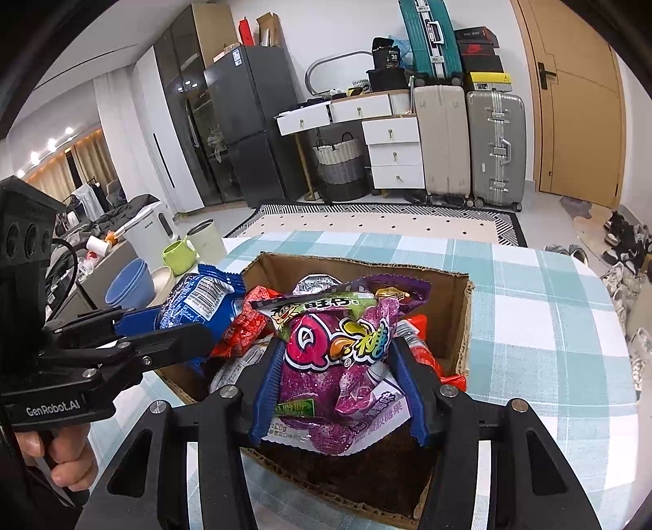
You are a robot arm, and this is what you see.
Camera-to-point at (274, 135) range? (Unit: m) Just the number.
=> 1.9
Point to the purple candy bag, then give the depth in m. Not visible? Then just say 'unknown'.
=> (342, 351), 0.1 m
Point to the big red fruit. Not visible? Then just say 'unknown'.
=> unknown
